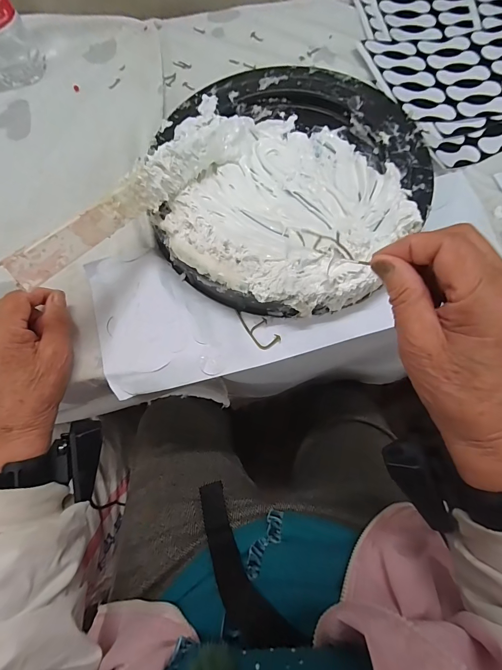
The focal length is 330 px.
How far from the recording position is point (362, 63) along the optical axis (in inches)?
16.47

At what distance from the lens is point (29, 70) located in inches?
17.10

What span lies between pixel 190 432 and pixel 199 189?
35.1cm

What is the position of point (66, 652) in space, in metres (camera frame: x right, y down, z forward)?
(-0.138, 0.238, 0.249)

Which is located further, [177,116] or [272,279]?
[177,116]

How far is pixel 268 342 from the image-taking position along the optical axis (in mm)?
312

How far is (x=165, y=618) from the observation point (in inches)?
10.12

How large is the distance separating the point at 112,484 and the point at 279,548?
459mm

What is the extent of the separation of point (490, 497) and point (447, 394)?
0.260ft

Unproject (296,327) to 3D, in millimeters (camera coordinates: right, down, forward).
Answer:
(44, -7, 318)

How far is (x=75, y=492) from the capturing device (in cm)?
30.5

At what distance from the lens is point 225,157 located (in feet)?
1.102

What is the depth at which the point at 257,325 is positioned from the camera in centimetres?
31.8

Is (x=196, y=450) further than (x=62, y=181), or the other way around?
(x=196, y=450)

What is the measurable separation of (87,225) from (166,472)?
1.117ft

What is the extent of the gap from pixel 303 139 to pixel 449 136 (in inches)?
7.18

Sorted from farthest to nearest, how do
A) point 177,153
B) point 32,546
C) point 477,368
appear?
1. point 177,153
2. point 32,546
3. point 477,368

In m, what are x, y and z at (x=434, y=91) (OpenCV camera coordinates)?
(0.227, -0.300, 0.411)

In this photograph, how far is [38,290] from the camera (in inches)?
11.80

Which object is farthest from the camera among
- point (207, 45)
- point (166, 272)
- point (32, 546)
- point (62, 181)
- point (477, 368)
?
point (207, 45)

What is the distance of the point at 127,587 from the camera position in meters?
0.357

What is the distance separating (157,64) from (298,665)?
59.9cm

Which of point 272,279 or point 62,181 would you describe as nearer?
point 272,279
